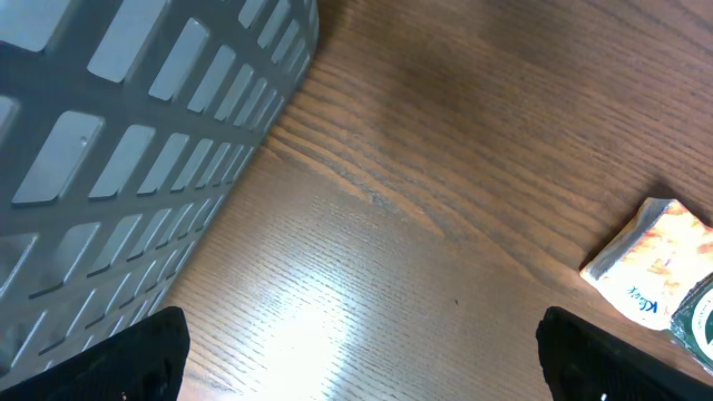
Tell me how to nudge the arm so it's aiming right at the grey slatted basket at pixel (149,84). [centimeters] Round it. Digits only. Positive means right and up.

-7, 6

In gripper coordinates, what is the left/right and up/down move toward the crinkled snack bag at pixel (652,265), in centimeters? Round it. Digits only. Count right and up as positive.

19, -7

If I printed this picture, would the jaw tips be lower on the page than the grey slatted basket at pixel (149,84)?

yes

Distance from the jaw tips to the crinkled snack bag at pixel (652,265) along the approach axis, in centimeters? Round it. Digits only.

12

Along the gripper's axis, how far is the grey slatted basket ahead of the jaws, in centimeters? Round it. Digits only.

5

